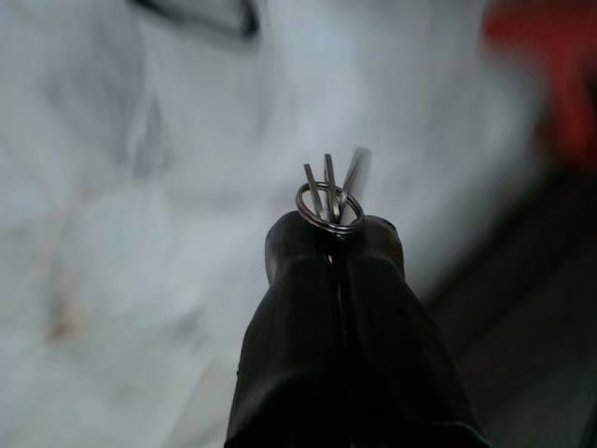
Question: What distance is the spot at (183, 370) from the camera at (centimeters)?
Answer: It's 86.3 centimeters away.

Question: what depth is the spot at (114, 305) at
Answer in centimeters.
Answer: The spot at (114, 305) sits about 77.5 centimeters away.

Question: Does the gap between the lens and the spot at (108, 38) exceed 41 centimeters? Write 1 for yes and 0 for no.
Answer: 1

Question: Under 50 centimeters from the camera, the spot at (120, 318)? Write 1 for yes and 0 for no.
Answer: 0

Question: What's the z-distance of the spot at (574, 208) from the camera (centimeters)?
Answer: Approximately 94.3 centimeters.

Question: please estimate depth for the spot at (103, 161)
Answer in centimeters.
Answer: Estimated at 60.7 centimeters.

